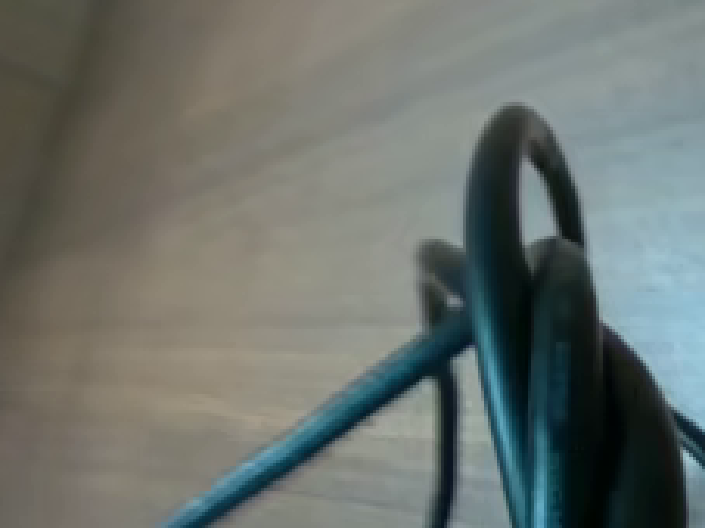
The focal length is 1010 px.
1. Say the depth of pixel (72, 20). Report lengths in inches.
36.6
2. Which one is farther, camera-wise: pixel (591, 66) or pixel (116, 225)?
pixel (116, 225)
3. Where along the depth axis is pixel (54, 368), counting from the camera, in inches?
28.0
